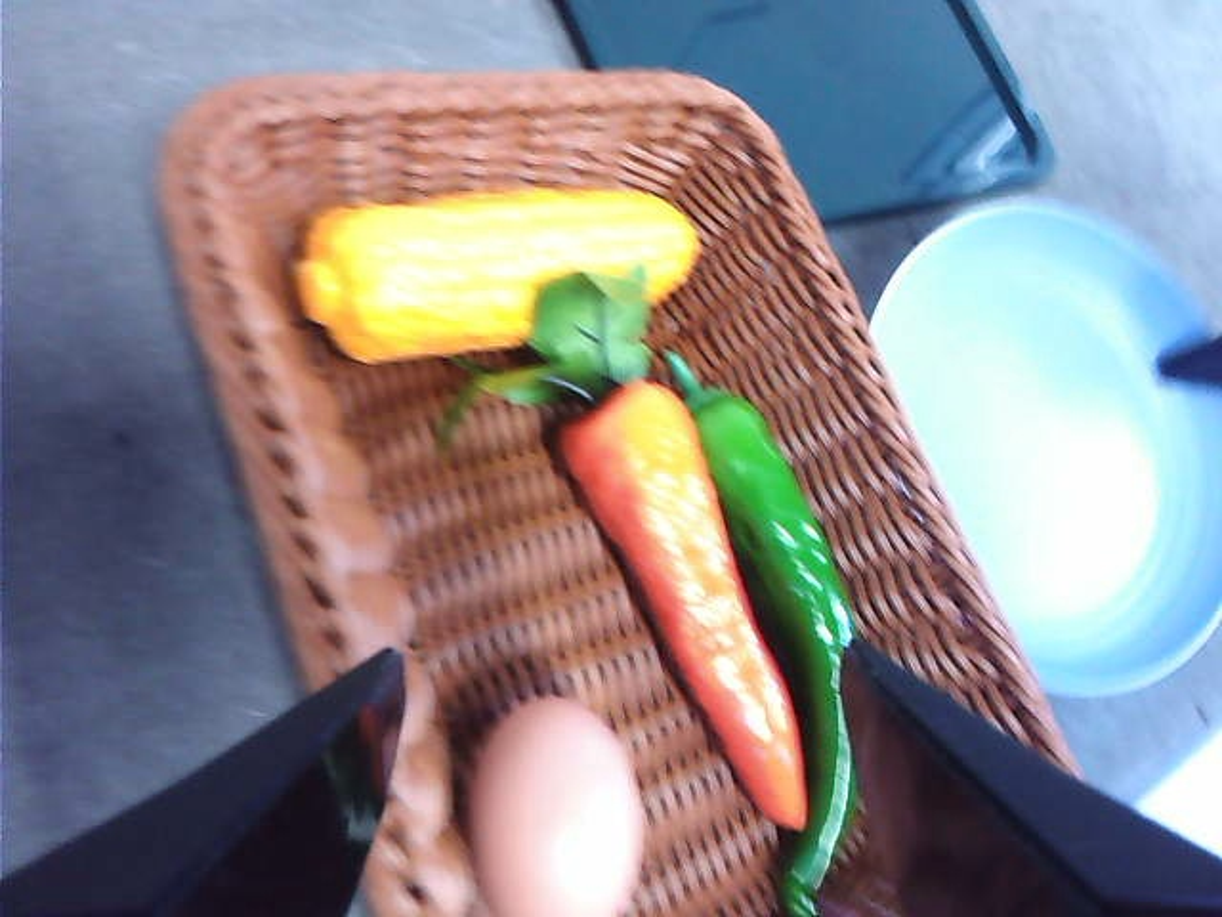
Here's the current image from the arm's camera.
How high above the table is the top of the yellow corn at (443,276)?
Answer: It reaches 61 mm.
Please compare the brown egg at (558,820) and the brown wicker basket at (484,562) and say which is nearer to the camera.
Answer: Pretty sure it's the brown egg.
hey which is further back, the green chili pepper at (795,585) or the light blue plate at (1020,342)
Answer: The light blue plate sits farther back.
